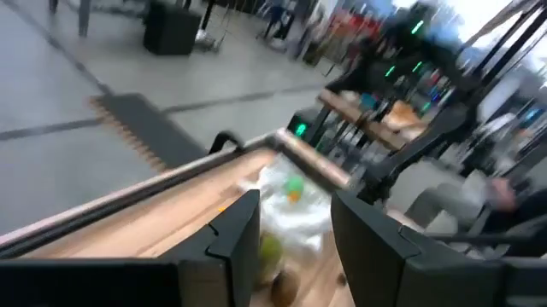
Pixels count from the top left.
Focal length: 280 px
As far as I can tell, the spot at pixel 118,95 is 2.46 metres from the camera.
The distance between the lens and the spot at pixel 186,136 is 2.43 metres.
The spot at pixel 92,112 is at a depth of 2.14 metres.
Between the spot at pixel 181,150 and the spot at pixel 234,112, the lens is nearest to the spot at pixel 181,150.
In this image, the depth of the spot at pixel 197,87 is roughly 3.31 metres.
The distance of the spot at pixel 186,136 from the spot at pixel 322,24 is about 3.88 metres.
